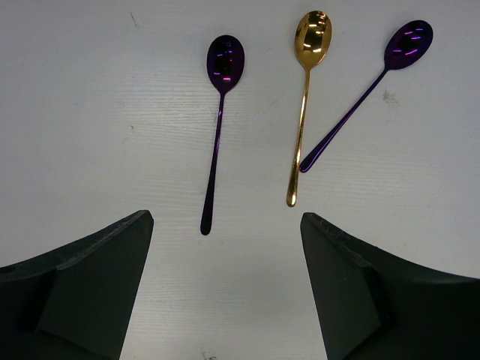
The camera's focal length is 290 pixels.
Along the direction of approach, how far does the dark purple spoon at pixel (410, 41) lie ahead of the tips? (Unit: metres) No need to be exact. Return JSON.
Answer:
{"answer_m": 0.23}
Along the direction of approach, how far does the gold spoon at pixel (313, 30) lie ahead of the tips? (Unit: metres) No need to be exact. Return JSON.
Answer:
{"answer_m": 0.23}
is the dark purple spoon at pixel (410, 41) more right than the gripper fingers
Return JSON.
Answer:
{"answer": true}
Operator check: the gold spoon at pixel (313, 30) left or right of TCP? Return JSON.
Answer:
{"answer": "right"}
